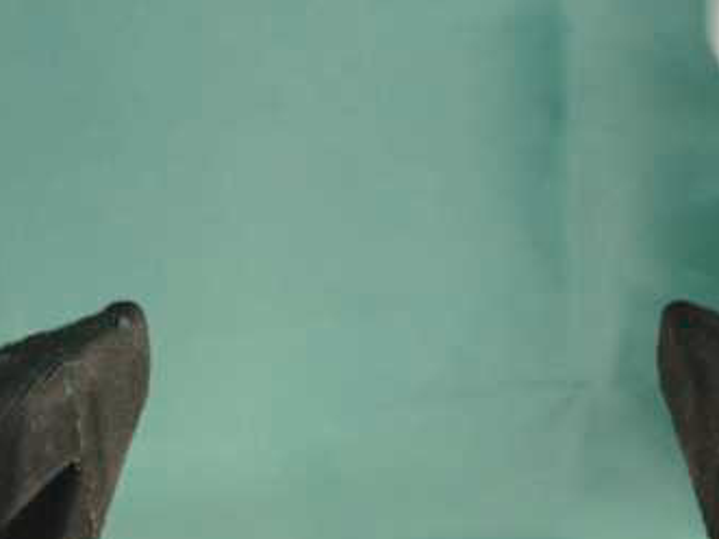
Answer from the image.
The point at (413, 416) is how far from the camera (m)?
0.442 m

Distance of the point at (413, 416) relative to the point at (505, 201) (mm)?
81 mm

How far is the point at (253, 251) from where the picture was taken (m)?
0.409 m

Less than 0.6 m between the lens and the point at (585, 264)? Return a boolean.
True

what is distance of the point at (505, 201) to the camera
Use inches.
15.9 in

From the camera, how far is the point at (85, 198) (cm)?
39.9 cm

